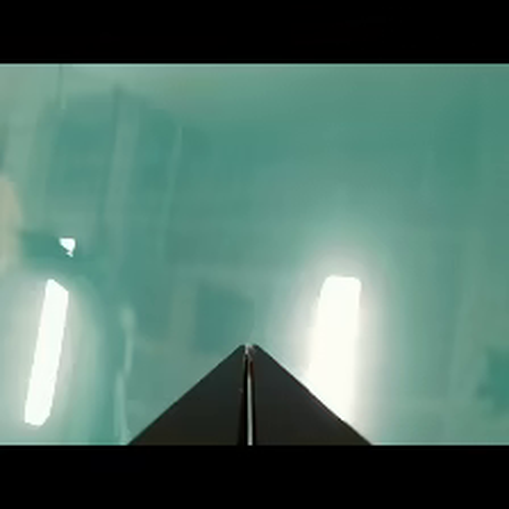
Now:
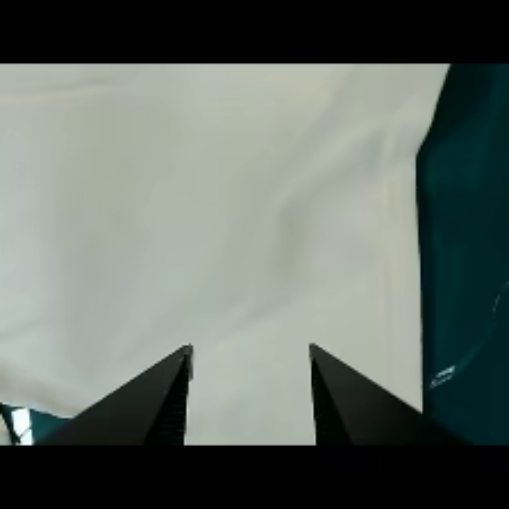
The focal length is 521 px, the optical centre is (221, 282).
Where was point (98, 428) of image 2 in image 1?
on the gripper
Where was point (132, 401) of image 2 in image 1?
on the gripper
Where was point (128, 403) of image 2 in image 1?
on the gripper
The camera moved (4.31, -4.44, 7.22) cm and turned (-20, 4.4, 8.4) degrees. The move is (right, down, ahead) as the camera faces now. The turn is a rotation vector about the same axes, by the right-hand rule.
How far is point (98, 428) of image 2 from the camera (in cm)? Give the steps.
Same point in image 1: it moves with the camera, so can't triangulate
Depth ≈ 11.0 cm
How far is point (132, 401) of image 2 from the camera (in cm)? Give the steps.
Same point in image 1: it moves with the camera, so can't triangulate
Depth ≈ 12.4 cm
